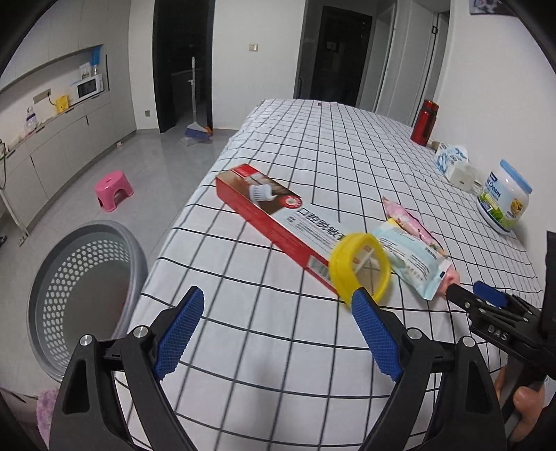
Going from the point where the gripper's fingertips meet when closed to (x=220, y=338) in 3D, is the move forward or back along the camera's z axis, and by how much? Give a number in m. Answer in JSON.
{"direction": "forward", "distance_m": 0.032}

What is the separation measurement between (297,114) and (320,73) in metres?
2.958

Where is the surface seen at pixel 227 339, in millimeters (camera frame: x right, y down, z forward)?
(-44, 92, 163)

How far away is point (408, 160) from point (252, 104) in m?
2.017

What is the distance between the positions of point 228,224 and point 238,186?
48 mm

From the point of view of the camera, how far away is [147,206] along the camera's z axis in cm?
133.6

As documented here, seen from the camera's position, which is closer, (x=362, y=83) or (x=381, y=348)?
(x=381, y=348)

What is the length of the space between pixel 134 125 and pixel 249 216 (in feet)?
10.421

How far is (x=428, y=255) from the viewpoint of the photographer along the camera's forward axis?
0.666ft

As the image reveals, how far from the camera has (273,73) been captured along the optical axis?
170.1cm

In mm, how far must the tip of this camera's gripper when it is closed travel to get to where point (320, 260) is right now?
75

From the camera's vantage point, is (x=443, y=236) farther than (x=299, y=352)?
Yes

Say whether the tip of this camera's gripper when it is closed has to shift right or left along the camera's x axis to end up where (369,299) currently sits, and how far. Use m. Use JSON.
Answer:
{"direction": "right", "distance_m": 0.046}

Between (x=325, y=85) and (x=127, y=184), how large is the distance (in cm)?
311.3

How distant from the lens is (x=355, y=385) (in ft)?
0.457

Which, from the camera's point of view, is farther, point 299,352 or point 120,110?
point 120,110

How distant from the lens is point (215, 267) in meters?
0.211

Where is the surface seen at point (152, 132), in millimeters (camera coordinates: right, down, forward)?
(-1751, -1389, 2325)

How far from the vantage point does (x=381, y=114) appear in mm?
1815

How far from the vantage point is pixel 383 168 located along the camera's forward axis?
1.351 feet

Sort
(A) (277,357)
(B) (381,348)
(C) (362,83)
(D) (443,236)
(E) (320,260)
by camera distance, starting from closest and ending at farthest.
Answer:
(B) (381,348) → (A) (277,357) → (E) (320,260) → (D) (443,236) → (C) (362,83)

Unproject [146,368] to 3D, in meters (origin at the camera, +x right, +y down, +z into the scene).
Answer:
(-0.044, 0.045, 0.050)

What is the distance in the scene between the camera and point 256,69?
1681 mm

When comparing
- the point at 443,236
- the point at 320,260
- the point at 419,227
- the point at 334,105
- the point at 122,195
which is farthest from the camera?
the point at 122,195

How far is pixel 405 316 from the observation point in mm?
186

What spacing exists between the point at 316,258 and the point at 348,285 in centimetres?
4.0

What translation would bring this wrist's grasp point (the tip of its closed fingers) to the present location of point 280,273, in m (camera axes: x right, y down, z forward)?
(0.002, 0.007, 0.084)
